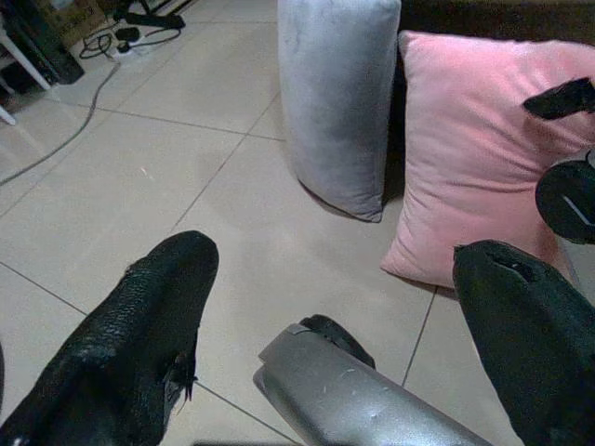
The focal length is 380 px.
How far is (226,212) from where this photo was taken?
87.0 cm

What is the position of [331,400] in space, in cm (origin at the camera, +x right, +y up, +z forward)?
(1.8, -11.2, 23.7)

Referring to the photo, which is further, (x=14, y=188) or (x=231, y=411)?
(x=14, y=188)

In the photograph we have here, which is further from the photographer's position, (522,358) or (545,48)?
(545,48)

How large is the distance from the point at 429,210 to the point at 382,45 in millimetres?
246

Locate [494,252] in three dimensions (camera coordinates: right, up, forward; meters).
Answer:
(0.044, -0.007, 0.087)

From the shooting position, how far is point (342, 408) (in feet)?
0.749

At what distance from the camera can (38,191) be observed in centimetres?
108.3

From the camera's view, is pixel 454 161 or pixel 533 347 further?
pixel 454 161

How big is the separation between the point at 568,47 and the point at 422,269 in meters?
0.361

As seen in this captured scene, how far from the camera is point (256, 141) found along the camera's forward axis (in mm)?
981

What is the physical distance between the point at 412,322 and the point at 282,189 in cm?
40.7

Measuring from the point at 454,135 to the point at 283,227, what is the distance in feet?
1.341

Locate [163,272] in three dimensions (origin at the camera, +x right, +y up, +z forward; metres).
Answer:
(-0.026, -0.009, 0.071)

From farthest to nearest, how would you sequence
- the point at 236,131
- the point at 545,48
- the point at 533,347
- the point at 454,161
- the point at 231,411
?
the point at 236,131
the point at 231,411
the point at 454,161
the point at 545,48
the point at 533,347

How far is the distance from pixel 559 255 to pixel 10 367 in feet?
3.286

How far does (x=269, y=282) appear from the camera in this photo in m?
0.743

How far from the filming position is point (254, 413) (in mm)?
612

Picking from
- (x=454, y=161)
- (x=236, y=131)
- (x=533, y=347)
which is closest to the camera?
(x=533, y=347)

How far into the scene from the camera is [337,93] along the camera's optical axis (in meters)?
0.580

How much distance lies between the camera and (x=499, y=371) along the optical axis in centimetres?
8.2

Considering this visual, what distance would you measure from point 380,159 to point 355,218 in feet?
0.485

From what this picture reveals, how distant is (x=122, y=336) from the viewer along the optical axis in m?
0.062
